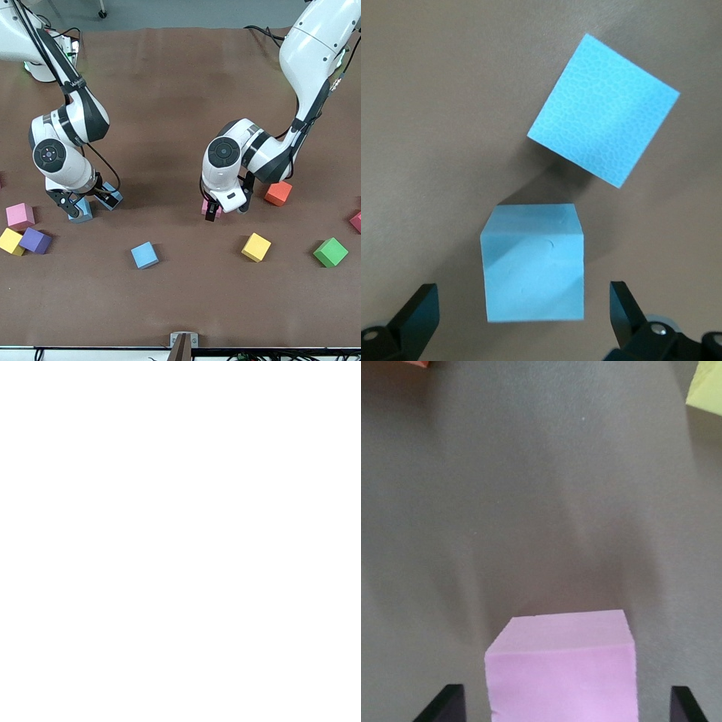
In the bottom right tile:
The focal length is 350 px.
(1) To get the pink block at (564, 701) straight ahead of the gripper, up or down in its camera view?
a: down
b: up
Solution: b
